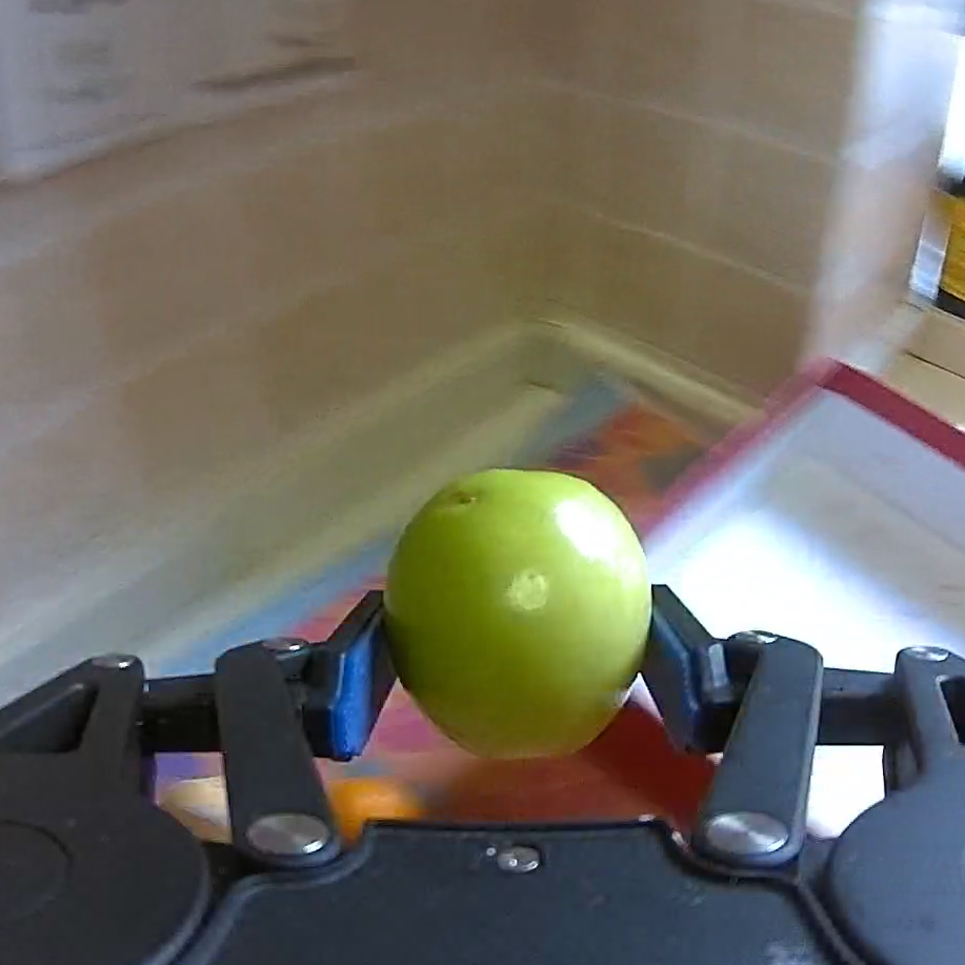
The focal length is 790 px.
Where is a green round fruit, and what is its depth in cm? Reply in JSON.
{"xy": [518, 614], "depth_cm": 11.6}
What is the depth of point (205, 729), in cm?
9.1
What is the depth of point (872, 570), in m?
0.371
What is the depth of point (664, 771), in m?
0.271
